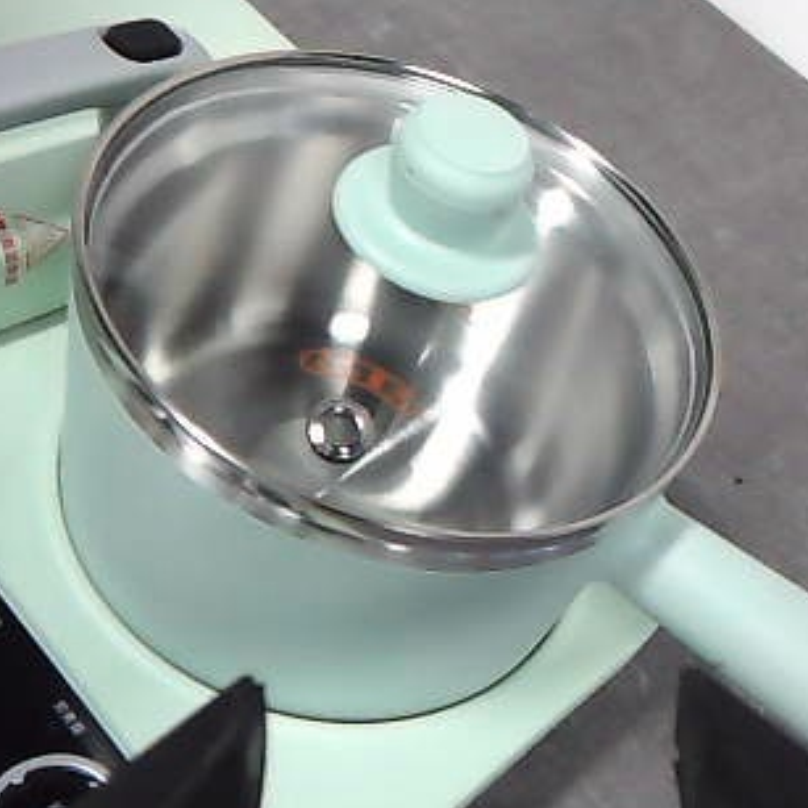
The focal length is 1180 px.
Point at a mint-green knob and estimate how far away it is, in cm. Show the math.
Pixel: (432, 209)
Edge pixels: (429, 99), (437, 299)
Span in the image = sqrt((437 - 429)^2 + (299 - 99)^2) = 200 px
Physical span: about 4.4 cm
Distance = focal length * physical span / span in the image = 1180 * 4.4 / 200 = 26.0 cm
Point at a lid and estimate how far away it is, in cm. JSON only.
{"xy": [409, 380], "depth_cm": 31.8}
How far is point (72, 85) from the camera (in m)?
0.315
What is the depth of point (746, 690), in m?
0.299
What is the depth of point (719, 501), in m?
0.479
